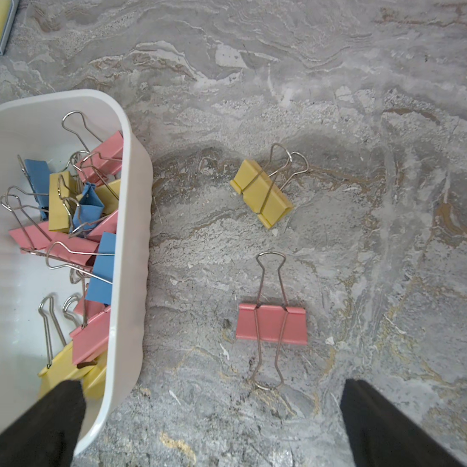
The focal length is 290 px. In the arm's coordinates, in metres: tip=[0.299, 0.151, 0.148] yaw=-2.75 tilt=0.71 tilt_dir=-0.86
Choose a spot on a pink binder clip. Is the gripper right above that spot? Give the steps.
Pink binder clip: pixel (275, 323)
Where the gripper would land: (258, 341)
Gap right in the image ≈ 0.011 m
Gap up in the image ≈ 0.012 m
Image right, in the arm's axes = (cos(yaw), sin(yaw)) = (cos(-2.75), sin(-2.75)) = (-0.924, -0.382)
Image up, in the arm's axes = (-sin(yaw), cos(yaw)) = (0.382, -0.924)
Move = gap right × image right + gap up × image up = 0.011 × (-0.924, -0.382) + 0.012 × (0.382, -0.924) = (-0.006, -0.015) m
New position = tip + move = (0.299, 0.151) + (-0.006, -0.015) = (0.293, 0.136) m
Length of the move = √((-0.006)² + (-0.015)²) = 0.016 m
Lined up (within 0.02 m)? 0.016 < 0.02, so yes
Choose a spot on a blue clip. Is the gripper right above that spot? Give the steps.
Blue clip: pixel (99, 291)
Where the gripper would land: (258, 341)
Gap right in the image ≈ -0.118 m
Gap up in the image ≈ 0.032 m
Image right, in the arm's axes = (cos(yaw), sin(yaw)) = (cos(-2.75), sin(-2.75)) = (-0.924, -0.382)
Image up, in the arm's axes = (-sin(yaw), cos(yaw)) = (0.382, -0.924)
Move = gap right × image right + gap up × image up = -0.118 × (-0.924, -0.382) + 0.032 × (0.382, -0.924) = (0.121, 0.016) m
New position = tip + move = (0.299, 0.151) + (0.121, 0.016) = (0.420, 0.167) m
Length of the move = √(0.121² + 0.016²) = 0.122 m
Lined up (within 0.02 m)? 0.122 ≥ 0.02, so no
